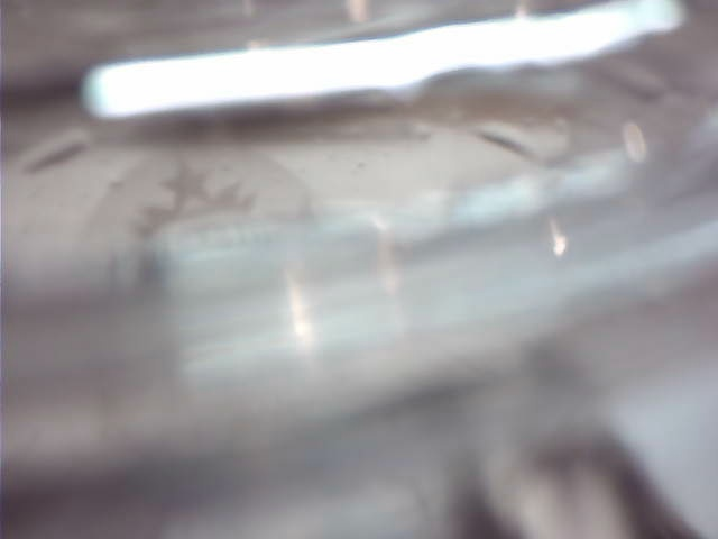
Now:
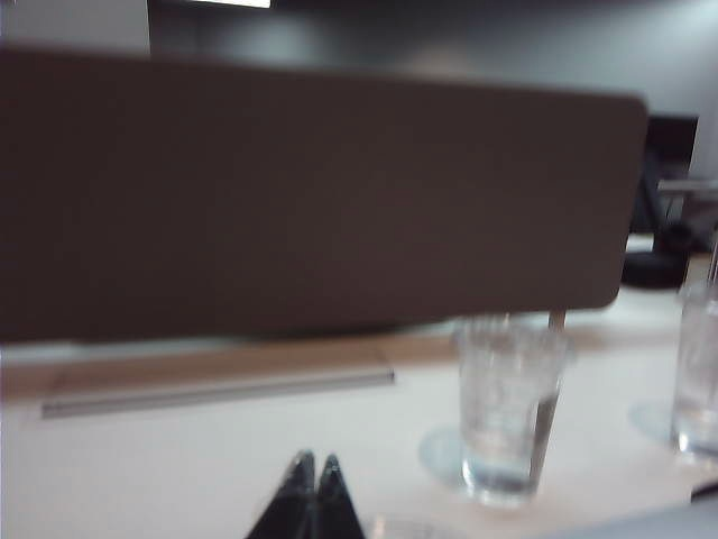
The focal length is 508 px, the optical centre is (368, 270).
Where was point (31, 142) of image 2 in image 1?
out of view
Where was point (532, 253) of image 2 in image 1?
out of view
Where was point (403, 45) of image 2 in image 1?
out of view
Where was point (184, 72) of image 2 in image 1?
out of view
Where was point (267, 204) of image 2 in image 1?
out of view
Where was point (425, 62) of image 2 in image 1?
out of view
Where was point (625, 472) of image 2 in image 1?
out of view
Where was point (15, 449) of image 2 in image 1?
out of view
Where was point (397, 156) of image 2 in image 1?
out of view
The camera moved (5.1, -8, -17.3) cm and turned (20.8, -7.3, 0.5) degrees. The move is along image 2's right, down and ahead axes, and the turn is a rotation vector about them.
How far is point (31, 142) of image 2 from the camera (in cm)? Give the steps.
Same point in image 1: out of view, so can't triangulate
Depth by eye ≈ 55.4 cm
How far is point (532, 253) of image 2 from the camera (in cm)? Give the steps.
Same point in image 1: out of view, so can't triangulate
Depth by eye ≈ 75.4 cm
